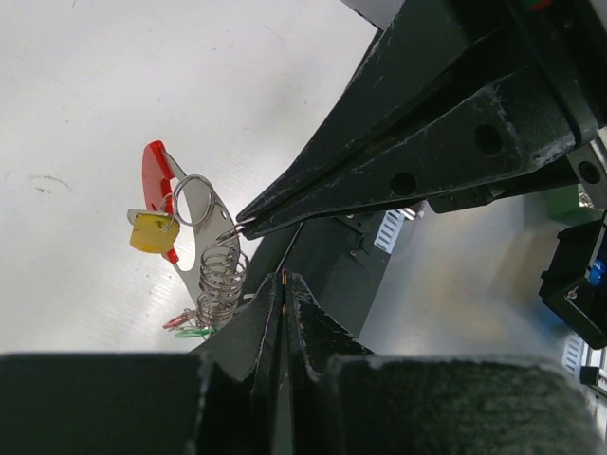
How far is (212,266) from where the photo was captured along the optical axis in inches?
7.79

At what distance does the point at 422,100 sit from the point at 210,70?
0.49 m

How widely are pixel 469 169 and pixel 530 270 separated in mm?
650

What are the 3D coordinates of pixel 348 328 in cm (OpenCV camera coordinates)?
(5.6, 12.7, 51.8)

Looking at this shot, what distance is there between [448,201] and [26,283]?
41.2cm

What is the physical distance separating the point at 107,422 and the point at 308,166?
0.412 feet

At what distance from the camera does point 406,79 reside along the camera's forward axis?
11.4 cm

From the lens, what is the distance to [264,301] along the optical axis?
112 mm

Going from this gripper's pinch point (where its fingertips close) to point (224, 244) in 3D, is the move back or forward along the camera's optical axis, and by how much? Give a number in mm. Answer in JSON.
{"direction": "forward", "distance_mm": 40}

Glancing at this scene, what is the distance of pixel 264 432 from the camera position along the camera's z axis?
6.0cm

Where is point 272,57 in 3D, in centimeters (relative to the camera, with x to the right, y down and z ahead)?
(-4.4, -24.2, 58.5)

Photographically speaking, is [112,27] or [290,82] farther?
[290,82]

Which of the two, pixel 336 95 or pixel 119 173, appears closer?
pixel 119 173

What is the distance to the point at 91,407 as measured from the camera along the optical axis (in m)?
0.03

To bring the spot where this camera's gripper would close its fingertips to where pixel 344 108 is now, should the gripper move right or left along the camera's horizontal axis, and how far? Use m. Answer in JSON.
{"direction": "right", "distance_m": 0.019}

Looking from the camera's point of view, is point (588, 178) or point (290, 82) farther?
point (290, 82)

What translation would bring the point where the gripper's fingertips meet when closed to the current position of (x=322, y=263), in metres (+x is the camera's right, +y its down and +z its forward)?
(0.030, 0.026, 0.380)

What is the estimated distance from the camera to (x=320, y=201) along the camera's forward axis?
151 millimetres

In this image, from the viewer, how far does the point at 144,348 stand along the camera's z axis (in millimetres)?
424

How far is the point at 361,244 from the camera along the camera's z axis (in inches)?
21.93

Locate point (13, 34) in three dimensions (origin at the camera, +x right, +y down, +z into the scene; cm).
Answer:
(-33.3, -22.2, 46.0)

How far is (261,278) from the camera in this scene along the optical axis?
496 millimetres

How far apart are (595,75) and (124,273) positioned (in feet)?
1.43

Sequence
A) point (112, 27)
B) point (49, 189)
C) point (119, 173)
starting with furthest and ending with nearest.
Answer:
point (112, 27)
point (119, 173)
point (49, 189)

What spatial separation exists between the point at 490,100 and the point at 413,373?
8.1 cm

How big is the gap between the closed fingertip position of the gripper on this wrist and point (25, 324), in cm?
36.7

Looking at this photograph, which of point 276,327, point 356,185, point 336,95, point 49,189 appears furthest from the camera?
point 336,95
